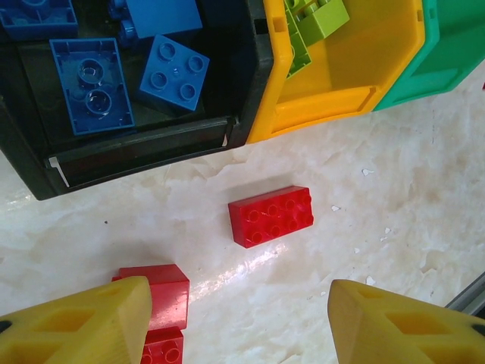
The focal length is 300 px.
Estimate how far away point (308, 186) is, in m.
0.262
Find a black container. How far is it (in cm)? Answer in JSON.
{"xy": [56, 162], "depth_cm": 13.4}
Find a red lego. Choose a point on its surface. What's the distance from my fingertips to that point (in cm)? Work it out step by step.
Where the fingertips would meet: pixel (240, 293), depth ≈ 9.4 cm
Red lego: pixel (263, 218), depth ≈ 22.0 cm
Forward = object depth − fingertip depth = 22.0 − 9.4 = 12.6 cm
Right of the fingertips ≈ 1.8 cm
Down from the fingertips ≈ -1.0 cm
Total distance = √(forward² + right² + down²) = √(12.6² + 1.8² + (-1.0)²) = 12.8 cm
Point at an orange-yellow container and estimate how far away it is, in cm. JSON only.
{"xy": [358, 64], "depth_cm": 23.1}
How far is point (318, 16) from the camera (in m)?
0.208
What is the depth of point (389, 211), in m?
0.314
